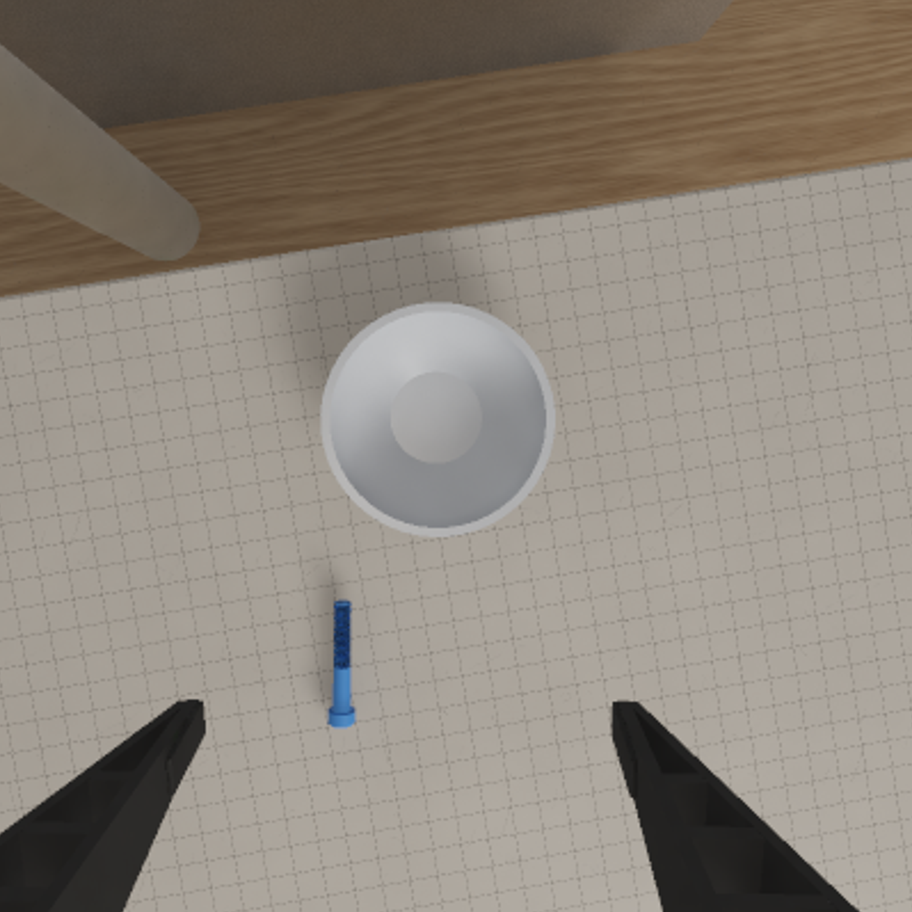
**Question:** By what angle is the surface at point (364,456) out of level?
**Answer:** 46°.

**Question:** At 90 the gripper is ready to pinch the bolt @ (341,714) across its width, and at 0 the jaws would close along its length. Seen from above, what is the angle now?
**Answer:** 89°.

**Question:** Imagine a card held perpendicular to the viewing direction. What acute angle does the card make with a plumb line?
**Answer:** 84°.

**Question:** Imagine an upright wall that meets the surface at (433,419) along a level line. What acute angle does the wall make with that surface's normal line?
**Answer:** 0°.

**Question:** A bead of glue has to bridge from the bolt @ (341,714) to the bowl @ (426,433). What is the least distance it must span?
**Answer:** 46 mm.

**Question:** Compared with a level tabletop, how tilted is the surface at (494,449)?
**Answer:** 40°.

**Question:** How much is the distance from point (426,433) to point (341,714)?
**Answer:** 128 mm.

